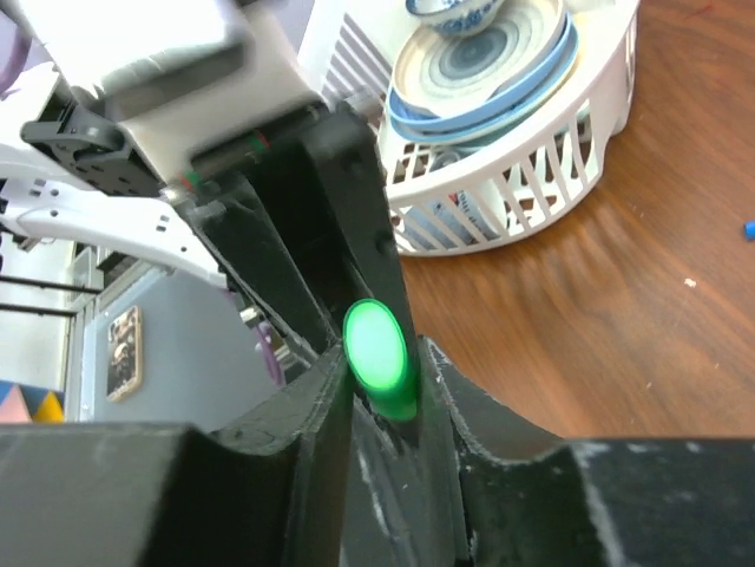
If only the left half of the picture were blacked out, would the white dish rack at column 512, row 203 be mostly blacked out too? Answer: no
If the camera turned toward the white dish rack at column 512, row 203 and badly overshot, from which edge of the view would the white dish rack at column 512, row 203 leave, right or left? Answer: left
